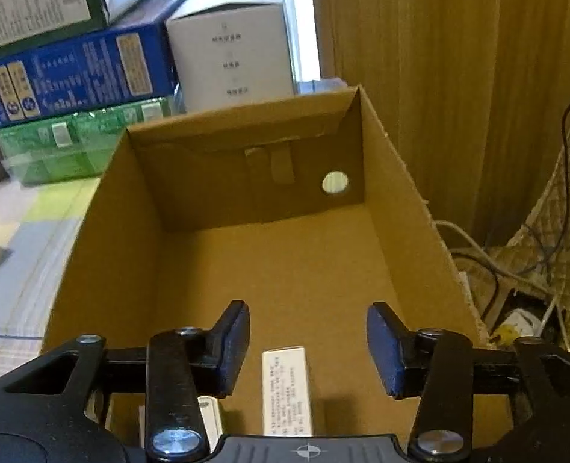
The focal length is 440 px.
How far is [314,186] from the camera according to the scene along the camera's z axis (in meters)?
0.425

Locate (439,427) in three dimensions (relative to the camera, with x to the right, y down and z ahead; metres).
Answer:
(0.023, 0.030, 0.061)

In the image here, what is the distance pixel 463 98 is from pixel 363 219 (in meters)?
0.412

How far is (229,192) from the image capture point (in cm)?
41.9

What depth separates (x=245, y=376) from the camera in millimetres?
327

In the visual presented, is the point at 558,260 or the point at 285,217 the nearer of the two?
the point at 285,217

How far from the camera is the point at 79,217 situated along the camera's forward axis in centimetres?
49.9

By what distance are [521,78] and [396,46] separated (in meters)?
0.243

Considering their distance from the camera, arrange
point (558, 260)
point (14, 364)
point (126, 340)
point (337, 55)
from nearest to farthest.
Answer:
point (126, 340), point (14, 364), point (337, 55), point (558, 260)

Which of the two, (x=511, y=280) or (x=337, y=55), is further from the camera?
(x=511, y=280)

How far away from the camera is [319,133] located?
38.3 cm

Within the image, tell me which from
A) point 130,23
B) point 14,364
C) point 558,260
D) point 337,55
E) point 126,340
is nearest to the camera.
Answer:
point 126,340

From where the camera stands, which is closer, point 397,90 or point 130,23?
point 130,23

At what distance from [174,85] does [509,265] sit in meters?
0.652

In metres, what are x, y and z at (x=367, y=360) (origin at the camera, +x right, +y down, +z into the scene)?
(0.060, 0.096, 0.322)

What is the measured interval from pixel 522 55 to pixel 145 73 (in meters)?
0.598

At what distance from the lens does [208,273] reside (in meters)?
0.407

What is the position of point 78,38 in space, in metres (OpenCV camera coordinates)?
(-0.233, -0.210, 0.434)

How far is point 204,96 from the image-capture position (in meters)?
0.500

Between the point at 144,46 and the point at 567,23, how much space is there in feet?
2.200

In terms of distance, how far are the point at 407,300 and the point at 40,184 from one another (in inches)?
20.04

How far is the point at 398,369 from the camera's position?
9.3 centimetres

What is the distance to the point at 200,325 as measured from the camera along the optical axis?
1.202 ft
